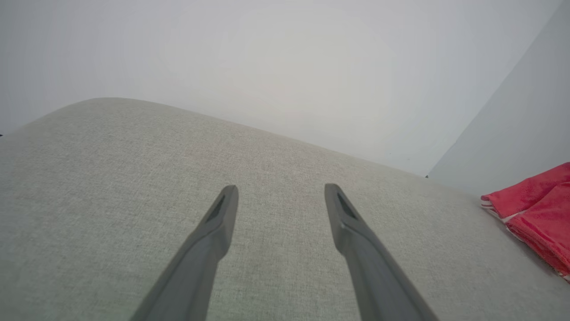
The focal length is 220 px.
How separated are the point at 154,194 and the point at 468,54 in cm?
72.7

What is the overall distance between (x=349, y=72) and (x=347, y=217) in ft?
1.818

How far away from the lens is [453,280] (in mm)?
232

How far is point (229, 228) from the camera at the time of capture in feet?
0.287

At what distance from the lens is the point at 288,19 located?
48.4cm

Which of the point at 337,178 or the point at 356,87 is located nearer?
the point at 337,178

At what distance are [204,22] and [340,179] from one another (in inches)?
18.54

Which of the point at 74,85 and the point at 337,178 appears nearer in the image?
the point at 337,178

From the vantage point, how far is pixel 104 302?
138 mm

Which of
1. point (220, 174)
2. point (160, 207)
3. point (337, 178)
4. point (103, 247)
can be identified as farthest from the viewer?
point (337, 178)

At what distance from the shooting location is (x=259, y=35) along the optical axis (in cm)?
50.2

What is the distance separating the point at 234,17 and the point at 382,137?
50.4 cm

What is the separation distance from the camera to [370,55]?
52.4cm

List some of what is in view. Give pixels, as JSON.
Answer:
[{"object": "garment", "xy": [534, 209]}]

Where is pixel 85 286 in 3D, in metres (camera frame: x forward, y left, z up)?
(0.141, 0.137, -0.079)

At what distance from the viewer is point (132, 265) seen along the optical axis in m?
0.159

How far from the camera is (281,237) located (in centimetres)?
21.2

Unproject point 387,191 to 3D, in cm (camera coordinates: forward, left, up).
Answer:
(34.2, -16.0, -3.2)
